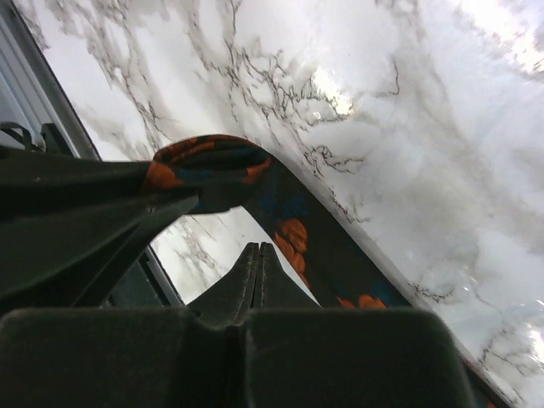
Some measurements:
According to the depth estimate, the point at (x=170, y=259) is 30.2 cm from the camera.
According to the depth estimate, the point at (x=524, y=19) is 12.1 cm from the camera.
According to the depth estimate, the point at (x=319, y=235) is 18.8 cm from the camera.
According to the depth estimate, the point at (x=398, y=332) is 3.2 cm from the camera.
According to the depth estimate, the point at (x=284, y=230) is 19.8 cm from the camera.
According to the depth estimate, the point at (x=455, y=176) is 14.7 cm from the camera.
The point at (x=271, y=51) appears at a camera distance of 18.8 cm.
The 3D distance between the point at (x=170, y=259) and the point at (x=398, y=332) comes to 29.3 cm.
